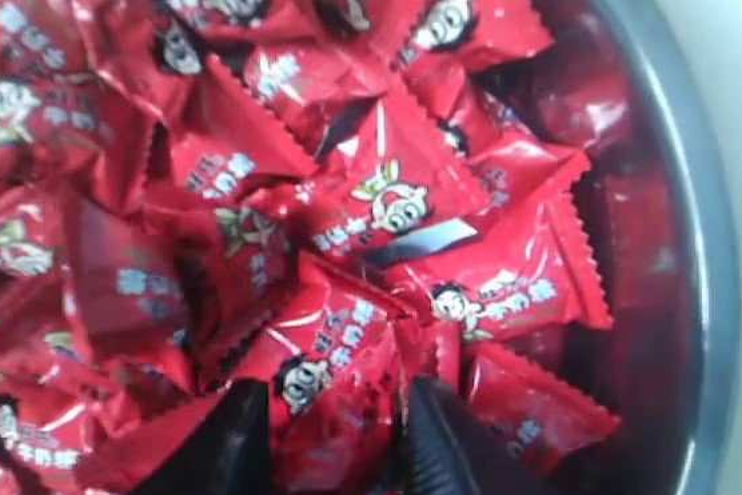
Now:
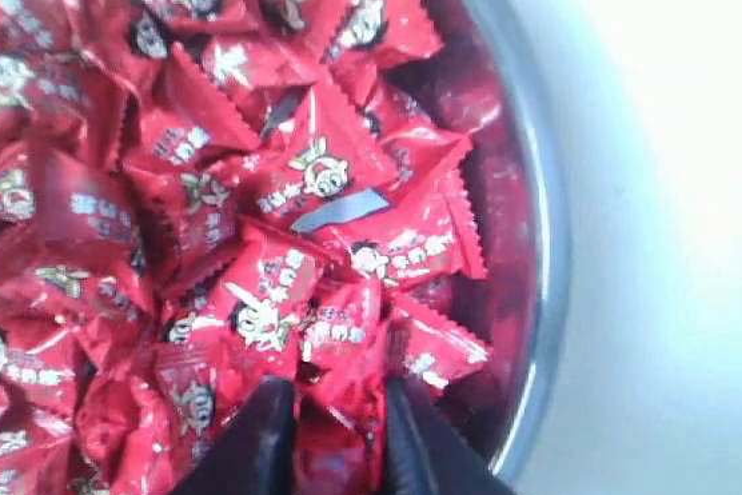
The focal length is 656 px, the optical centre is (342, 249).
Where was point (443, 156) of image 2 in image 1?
[550, 176]
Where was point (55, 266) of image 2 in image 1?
[70, 333]
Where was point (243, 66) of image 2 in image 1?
[294, 78]
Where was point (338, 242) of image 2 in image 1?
[414, 284]
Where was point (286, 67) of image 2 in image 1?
[348, 77]
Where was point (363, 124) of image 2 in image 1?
[446, 141]
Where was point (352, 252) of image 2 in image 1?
[433, 297]
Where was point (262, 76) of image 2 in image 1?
[318, 89]
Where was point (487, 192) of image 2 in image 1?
[610, 219]
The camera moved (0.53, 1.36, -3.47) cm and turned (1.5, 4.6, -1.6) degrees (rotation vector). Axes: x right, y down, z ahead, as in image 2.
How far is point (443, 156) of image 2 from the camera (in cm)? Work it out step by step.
Same point in image 1: (550, 176)
Lens distortion: small
Without the rotation = (550, 176) rotated by (-1.5, -4.6, 1.6) degrees = (495, 200)
Disparity in x = 495 - 443 = 52 px
Pixels from centre = 495 - 342 = 153 px
Depth = (focal length * move right - pixels from centre * move ahead) / disparity = (656 * 0.53 - 153 * (-3.47)) / 52 = (347.68 - (-530.91)) / 52 = 878.59 / 52 = 16.9 cm
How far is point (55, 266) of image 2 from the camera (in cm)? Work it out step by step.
Same point in image 1: (70, 333)
Lens distortion: small
Without the rotation = (70, 333) rotated by (-1.5, -4.6, 1.6) degrees = (2, 345)
Disparity in y = 345 - 266 = 79 px
Pixels from centre = 345 - 249 = 96 px
Depth = (focal length * move down - pixels from centre * move ahead) / disparity = (656 * 1.36 - 96 * (-3.47)) / 79 = (892.16 - (-333.12)) / 79 = 1225.28 / 79 = 15.5 cm
